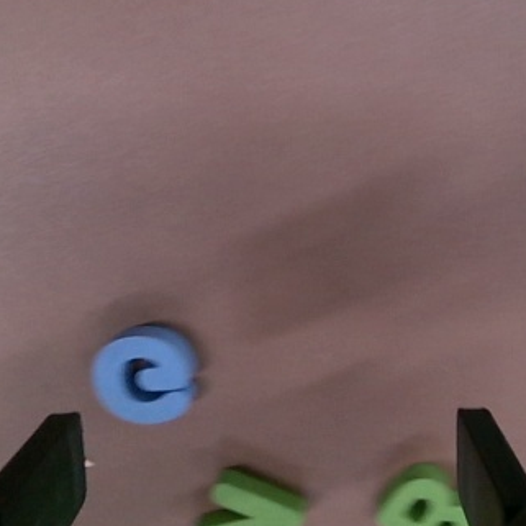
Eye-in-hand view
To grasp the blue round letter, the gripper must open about 3.3 centimetres.
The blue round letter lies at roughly 20.0 centimetres from the camera.
